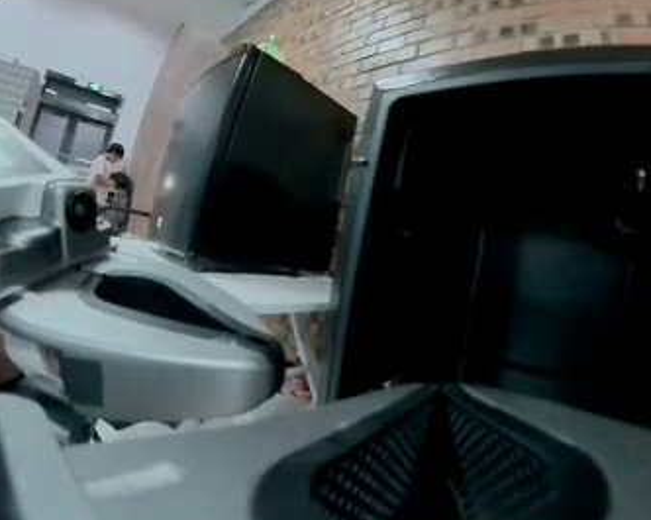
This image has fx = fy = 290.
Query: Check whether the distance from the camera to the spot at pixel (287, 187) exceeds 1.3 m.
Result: No
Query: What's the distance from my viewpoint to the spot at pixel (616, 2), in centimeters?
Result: 31.2 cm
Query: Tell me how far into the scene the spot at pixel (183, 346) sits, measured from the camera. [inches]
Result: 4.1 in
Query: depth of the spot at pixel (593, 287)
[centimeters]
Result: 34.2 cm
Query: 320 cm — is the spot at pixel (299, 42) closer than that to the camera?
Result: Yes
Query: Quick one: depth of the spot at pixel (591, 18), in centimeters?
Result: 36.7 cm
